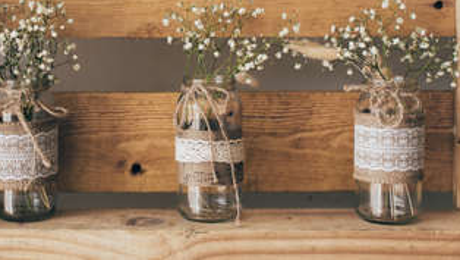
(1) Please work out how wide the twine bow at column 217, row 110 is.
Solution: ~51mm
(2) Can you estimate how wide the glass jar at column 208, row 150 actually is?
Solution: ~66mm
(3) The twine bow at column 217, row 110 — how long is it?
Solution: ~149mm
